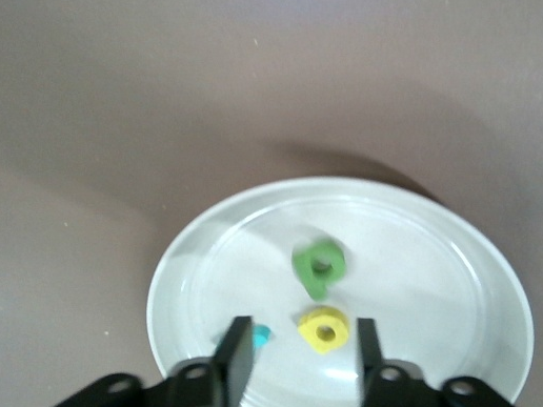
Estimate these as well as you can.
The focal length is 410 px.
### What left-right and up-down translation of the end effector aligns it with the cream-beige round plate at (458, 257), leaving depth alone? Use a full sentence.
The end effector points straight at the cream-beige round plate at (458, 257) after shifting 2.8 inches right and 1.0 inches up.

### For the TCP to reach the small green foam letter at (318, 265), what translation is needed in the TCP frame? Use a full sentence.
To touch the small green foam letter at (318, 265), the robot must shift its gripper 0.1 inches right, 0.6 inches up and 2.0 inches forward.

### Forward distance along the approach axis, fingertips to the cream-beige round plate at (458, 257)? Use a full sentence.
Measured along the approach axis, the fingertips are short of the cream-beige round plate at (458, 257) by 1.5 inches.

